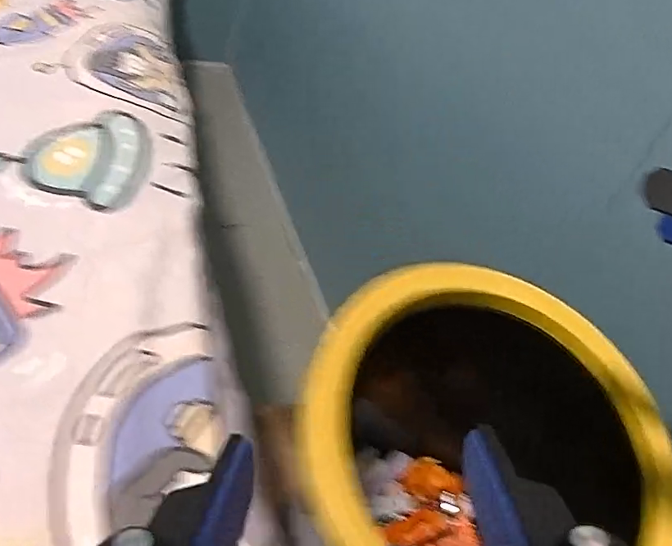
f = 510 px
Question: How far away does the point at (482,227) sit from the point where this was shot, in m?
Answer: Maybe 0.599 meters.

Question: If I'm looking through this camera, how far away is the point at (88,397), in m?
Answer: About 0.278 meters from the camera.

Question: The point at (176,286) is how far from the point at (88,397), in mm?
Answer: Somewhere around 115 millimeters.

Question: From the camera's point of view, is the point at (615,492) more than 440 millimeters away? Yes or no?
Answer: no

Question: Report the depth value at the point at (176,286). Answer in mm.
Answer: I'd say 366 millimeters.

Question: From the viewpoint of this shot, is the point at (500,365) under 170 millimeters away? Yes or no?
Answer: no

